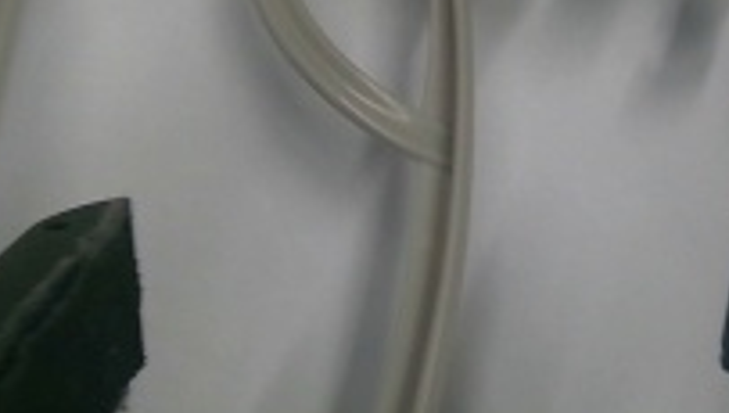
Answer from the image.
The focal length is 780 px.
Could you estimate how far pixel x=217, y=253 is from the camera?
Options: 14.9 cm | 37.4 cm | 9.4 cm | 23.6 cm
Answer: 14.9 cm
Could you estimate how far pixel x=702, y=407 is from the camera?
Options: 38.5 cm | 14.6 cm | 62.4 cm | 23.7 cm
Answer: 14.6 cm
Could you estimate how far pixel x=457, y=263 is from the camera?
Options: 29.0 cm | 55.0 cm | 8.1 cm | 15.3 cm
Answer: 15.3 cm
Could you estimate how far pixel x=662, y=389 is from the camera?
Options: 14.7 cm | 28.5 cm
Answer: 14.7 cm
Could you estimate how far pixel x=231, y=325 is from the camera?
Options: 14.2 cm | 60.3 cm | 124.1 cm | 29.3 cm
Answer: 14.2 cm
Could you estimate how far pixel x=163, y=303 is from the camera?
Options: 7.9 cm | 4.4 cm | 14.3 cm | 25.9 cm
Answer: 14.3 cm
